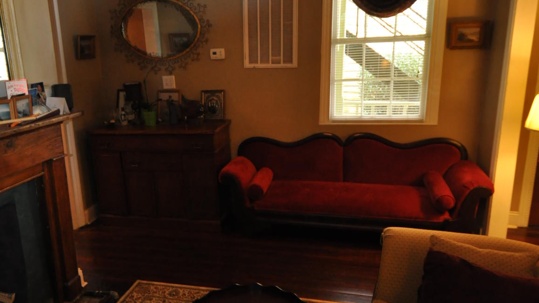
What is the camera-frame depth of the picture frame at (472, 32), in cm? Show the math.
Edge pixels: (447, 34), (492, 34)
True span parallel to the image plane ≈ 33.3 cm
Span in pixels = 492 − 447 = 45 px
Focal length ≈ 390 px
Depth = focal length × true span ÷ span in pixels = 390 × 33.3 ÷ 45 = 288.6 cm
